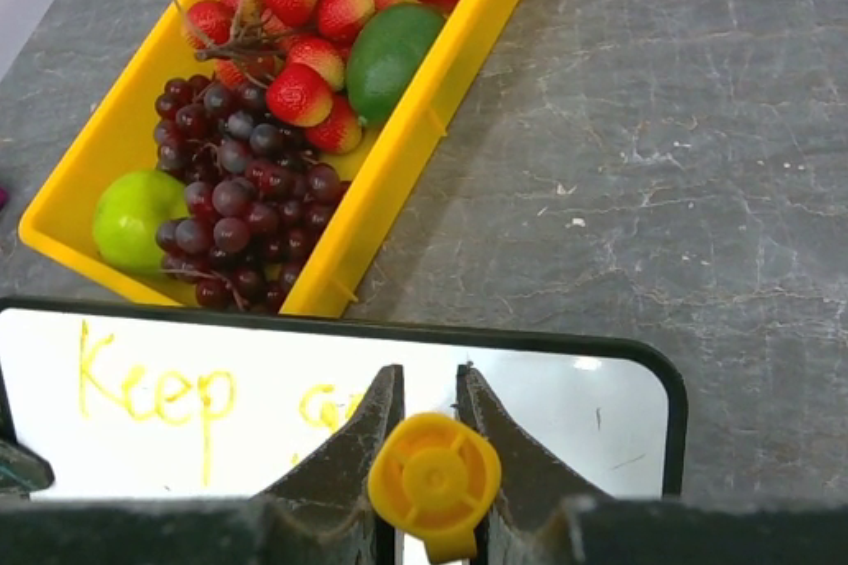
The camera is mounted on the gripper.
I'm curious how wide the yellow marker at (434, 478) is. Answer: 1.5 centimetres.
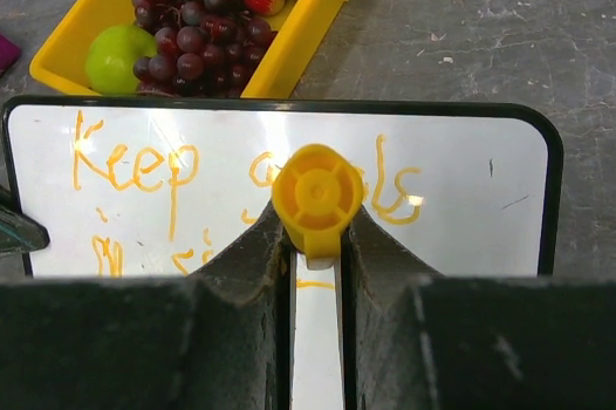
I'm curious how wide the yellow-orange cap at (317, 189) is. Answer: 1.6 centimetres.
